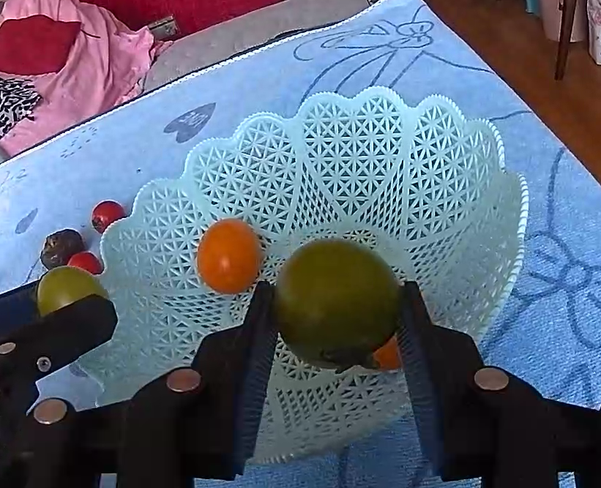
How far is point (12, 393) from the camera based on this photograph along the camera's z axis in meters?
0.104

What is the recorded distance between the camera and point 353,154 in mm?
262

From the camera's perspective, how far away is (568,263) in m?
0.191

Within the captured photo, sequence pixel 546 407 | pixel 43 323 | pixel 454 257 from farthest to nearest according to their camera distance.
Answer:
pixel 454 257
pixel 43 323
pixel 546 407

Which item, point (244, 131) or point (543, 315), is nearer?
point (543, 315)

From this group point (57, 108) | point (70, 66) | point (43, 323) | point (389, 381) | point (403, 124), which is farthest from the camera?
point (70, 66)

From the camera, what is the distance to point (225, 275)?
23.5 cm

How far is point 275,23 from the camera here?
1.829m

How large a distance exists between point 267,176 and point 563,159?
186mm

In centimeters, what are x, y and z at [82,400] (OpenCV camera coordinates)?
(-13.3, 9.9, 24.2)

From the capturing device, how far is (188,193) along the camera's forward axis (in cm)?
27.4

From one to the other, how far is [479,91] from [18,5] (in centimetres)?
235.3

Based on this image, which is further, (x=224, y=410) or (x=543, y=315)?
(x=543, y=315)

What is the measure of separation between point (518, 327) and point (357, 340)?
11.2 centimetres

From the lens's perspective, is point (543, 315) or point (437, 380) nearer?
point (437, 380)

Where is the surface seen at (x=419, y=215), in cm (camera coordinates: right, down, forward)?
(6.2, -1.4, 23.0)

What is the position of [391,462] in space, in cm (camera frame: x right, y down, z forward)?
(3.3, 8.6, 15.8)

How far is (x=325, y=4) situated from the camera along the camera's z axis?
1.810 meters

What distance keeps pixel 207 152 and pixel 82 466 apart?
233mm

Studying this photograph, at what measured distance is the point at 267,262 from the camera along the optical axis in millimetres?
258

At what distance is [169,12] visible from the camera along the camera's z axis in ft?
8.970

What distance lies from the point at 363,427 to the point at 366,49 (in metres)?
0.391

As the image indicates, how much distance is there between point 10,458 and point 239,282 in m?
0.179
